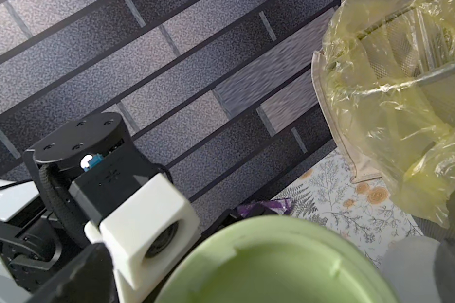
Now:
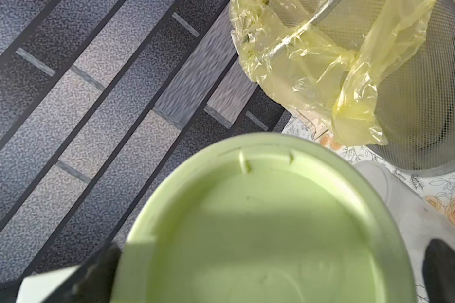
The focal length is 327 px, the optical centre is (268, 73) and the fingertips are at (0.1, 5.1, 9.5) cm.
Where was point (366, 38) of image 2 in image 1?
out of view
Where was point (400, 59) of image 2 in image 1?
out of view
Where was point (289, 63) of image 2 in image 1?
[375, 109]
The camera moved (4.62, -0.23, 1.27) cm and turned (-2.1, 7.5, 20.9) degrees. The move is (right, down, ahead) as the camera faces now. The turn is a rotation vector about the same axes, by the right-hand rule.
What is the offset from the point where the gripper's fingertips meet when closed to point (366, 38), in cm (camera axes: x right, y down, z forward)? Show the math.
Same point in image 1: out of view, so can't triangulate
Depth ~ 28.6 cm
Right of the camera ~ 8.5 cm
Down from the camera ~ -2.8 cm
From the fingertips = (right, down, depth) - fingertips = (8.5, -2.8, 28.6) - (0.1, 5.1, 9.5) = (8.4, -7.9, 19.1) cm
If I closed now, would that point be between the fingertips? no
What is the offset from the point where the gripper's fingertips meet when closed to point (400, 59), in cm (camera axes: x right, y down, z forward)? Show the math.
Same point in image 1: out of view, so can't triangulate
Depth ~ 29.0 cm
Right of the camera = (x - centre x) * depth / focal length = (400 - 268) * 29.0 / 327 = 11.7 cm
Down from the camera = (y - centre y) * depth / focal length = (59 - 73) * 29.0 / 327 = -1.2 cm
From the fingertips = (right, down, depth) - fingertips = (11.7, -1.2, 29.0) - (0.1, 5.1, 9.5) = (11.6, -6.3, 19.5) cm
If I closed now, would that point be between the fingertips? no
